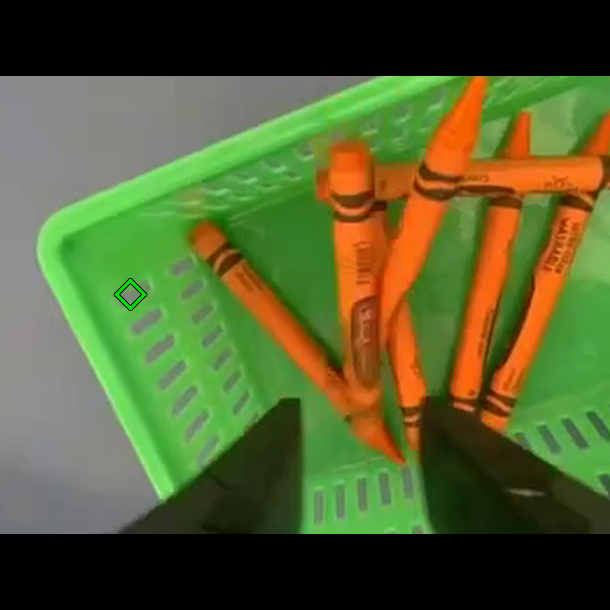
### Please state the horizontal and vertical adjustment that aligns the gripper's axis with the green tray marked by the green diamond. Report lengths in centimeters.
5.2 cm to the left / 1.7 cm up

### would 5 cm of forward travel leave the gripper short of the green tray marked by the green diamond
No

